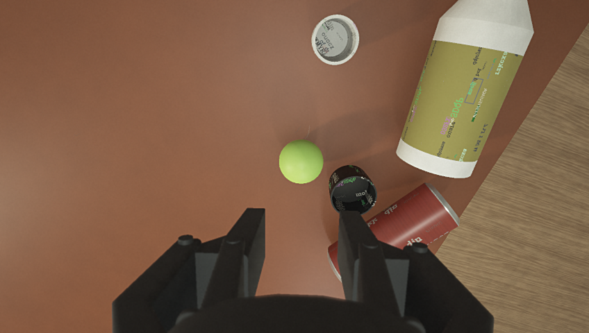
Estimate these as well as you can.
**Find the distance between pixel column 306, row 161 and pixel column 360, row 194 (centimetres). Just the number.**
8.8

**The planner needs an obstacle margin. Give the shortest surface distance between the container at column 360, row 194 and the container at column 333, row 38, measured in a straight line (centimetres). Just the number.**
10.5

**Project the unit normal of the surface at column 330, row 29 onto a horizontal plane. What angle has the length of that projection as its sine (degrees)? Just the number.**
0

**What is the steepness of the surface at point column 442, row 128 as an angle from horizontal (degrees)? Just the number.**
33

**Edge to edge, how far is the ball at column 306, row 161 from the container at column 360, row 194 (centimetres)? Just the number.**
1.8

